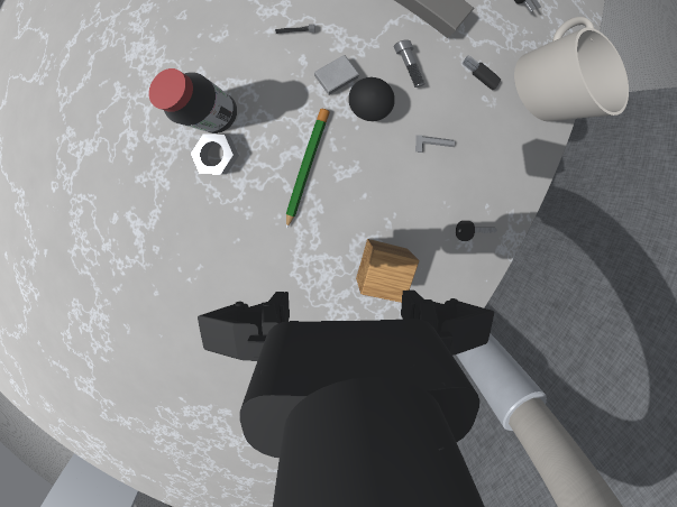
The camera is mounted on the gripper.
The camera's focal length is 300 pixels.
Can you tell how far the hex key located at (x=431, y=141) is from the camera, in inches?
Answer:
10.9 in, roughly.
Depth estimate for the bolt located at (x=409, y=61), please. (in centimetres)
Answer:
24.6 cm from the camera.
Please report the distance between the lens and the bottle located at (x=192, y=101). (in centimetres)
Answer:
The bottle located at (x=192, y=101) sits about 18.0 cm away.
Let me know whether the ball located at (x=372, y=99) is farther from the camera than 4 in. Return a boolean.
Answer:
true
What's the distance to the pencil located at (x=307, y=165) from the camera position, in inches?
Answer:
Estimated at 10.9 in.
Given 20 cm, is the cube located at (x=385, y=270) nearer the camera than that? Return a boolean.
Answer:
false
